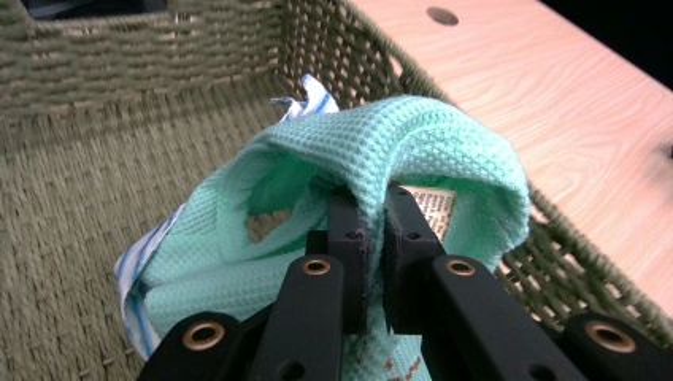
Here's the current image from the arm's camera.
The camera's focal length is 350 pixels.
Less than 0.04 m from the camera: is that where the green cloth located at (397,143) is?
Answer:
no
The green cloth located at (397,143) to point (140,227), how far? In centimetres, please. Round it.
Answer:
19 cm
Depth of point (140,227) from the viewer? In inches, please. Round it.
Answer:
9 in
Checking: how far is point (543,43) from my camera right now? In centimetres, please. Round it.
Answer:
51 cm
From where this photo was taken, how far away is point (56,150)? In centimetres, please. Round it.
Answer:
24 cm
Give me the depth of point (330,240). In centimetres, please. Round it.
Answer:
8 cm
